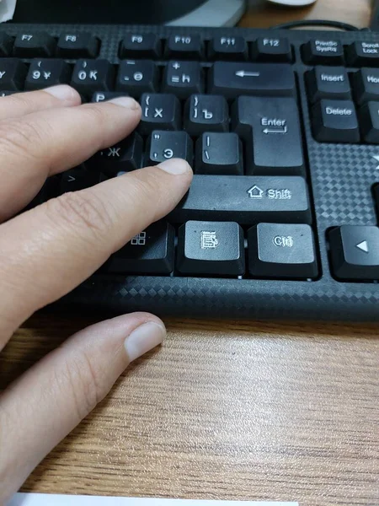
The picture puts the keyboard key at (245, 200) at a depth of 24 centimeters.
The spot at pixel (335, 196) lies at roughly 25 centimeters from the camera.
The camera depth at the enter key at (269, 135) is 26 centimeters.
